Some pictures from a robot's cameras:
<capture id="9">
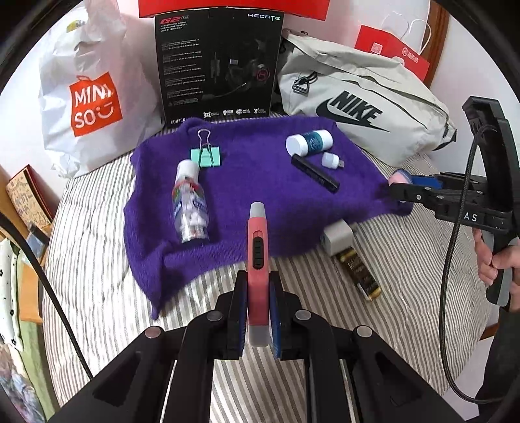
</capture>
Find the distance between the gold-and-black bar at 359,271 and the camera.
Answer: 19.9 cm
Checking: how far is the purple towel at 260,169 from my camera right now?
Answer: 27.6 cm
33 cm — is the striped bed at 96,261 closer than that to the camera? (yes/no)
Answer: Yes
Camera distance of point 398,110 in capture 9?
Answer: 24.9 cm
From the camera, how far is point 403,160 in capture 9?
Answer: 31.8 cm
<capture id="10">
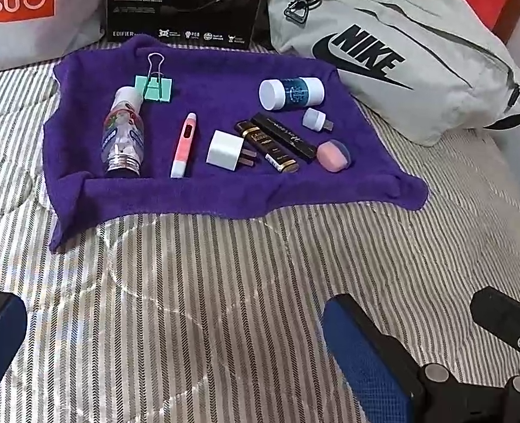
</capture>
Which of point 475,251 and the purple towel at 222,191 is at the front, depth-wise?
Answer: The purple towel at 222,191
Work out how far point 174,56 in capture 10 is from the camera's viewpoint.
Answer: 39.3 cm
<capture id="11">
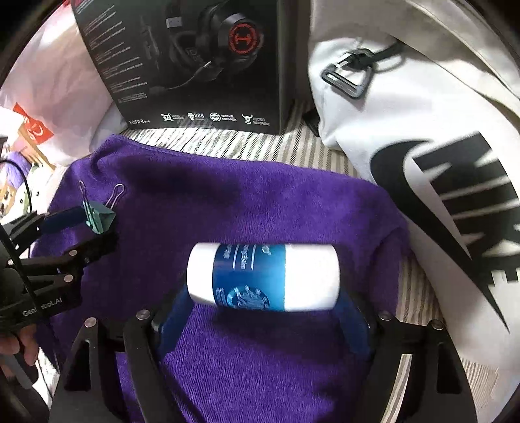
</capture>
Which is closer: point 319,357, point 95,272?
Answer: Point 319,357
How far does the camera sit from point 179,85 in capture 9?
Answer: 26.4 cm
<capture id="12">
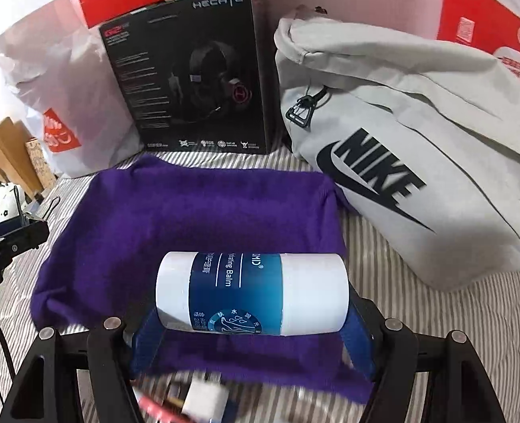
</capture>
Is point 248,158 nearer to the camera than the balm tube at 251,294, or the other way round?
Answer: The balm tube at 251,294
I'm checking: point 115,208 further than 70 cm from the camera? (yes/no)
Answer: No
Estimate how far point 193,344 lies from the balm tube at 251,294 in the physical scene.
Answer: 15.5 cm
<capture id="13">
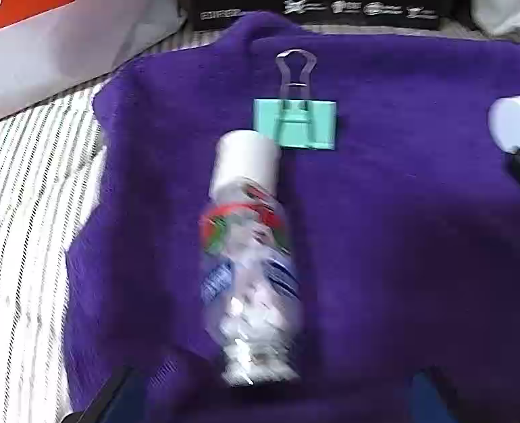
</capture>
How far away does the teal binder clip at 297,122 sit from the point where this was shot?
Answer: 22.0 cm
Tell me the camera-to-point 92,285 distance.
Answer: 15.2 cm
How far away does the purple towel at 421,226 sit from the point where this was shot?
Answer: 19.7 cm
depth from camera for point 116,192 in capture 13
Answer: 18.1 cm
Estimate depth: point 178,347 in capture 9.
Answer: 6.2 cm
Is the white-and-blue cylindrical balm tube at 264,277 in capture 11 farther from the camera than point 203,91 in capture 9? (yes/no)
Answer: No
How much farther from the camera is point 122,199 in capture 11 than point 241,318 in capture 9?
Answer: 7.8 cm
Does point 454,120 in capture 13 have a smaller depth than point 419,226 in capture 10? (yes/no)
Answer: Yes
